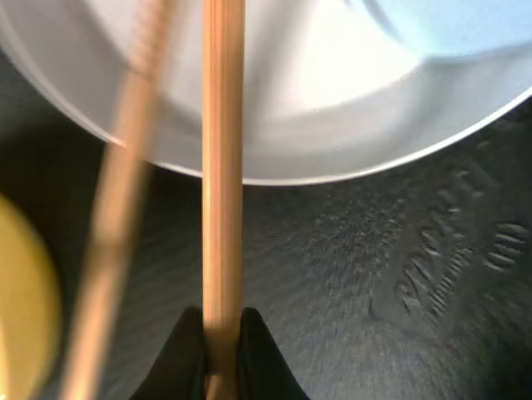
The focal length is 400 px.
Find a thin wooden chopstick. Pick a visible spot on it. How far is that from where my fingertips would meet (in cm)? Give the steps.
Where the fingertips would meet: pixel (219, 328), depth ≈ 9.5 cm
Thin wooden chopstick: pixel (124, 168), depth ≈ 13.3 cm
Forward = object depth − fingertip depth = 13.3 − 9.5 = 3.8 cm
Right of the fingertips ≈ -3.2 cm
Down from the fingertips ≈ -4.0 cm
Total distance = √(forward² + right² + down²) = √(3.8² + (-3.2)² + (-4.0)²) = 6.4 cm
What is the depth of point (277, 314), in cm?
12.9
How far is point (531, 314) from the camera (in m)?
0.116
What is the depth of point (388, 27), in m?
0.116
